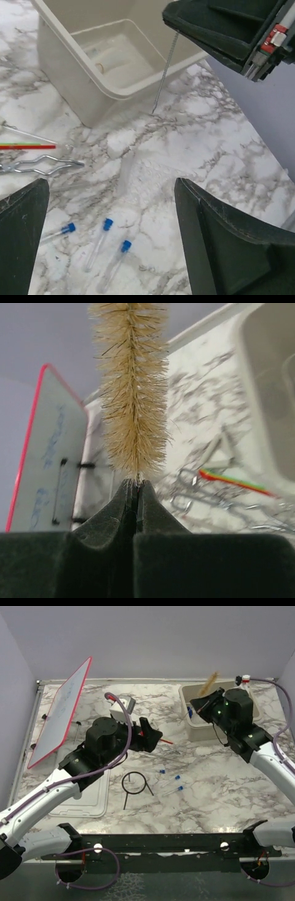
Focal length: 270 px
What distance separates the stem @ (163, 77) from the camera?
41.5 cm
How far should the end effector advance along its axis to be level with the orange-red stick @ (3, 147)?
18.8 cm
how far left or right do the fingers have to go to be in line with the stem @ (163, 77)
Right by 6.7 cm
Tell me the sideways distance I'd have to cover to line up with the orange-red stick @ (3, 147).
Left by 18.0 cm
